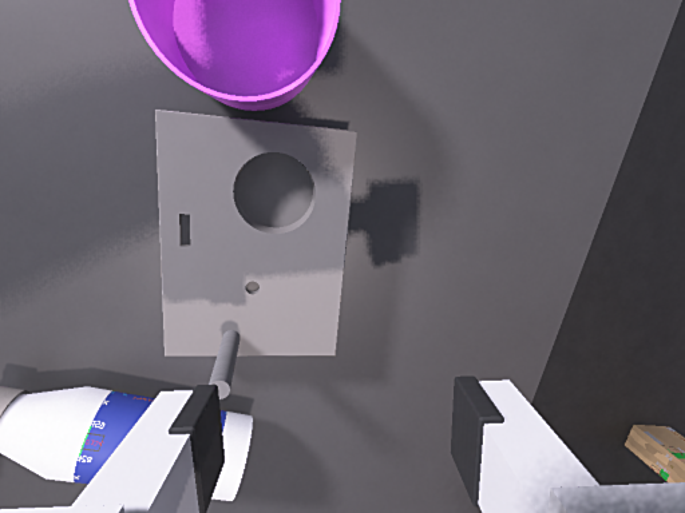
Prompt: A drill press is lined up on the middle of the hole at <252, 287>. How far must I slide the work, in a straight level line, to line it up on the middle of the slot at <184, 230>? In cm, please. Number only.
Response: 4.0

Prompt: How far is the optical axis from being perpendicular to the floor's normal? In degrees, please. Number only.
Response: 71

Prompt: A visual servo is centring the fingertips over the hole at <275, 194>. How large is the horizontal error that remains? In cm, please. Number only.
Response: 5.4

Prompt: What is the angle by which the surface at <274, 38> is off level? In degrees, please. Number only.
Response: 0

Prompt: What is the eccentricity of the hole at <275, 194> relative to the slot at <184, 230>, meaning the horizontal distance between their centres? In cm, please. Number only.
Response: 4.4

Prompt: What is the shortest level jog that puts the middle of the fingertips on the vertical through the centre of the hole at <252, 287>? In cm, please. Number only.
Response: 2.9

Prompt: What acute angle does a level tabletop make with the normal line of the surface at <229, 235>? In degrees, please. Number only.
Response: 90

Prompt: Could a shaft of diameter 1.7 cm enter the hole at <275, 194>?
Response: yes

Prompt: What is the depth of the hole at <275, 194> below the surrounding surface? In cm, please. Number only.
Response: 1.4

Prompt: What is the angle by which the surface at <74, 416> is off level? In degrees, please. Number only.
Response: 60

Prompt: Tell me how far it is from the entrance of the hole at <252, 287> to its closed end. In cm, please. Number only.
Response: 0.4

